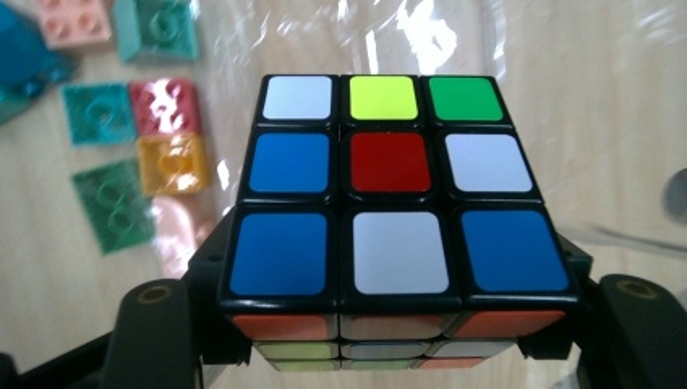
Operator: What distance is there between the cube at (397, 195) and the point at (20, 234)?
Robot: 24.8 cm
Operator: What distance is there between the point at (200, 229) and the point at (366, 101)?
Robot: 16.8 cm
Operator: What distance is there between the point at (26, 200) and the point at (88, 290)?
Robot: 6.5 cm
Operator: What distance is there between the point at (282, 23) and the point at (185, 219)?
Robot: 13.4 cm
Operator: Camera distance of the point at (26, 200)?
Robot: 20.9 cm
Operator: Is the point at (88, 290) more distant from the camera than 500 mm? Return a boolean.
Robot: False
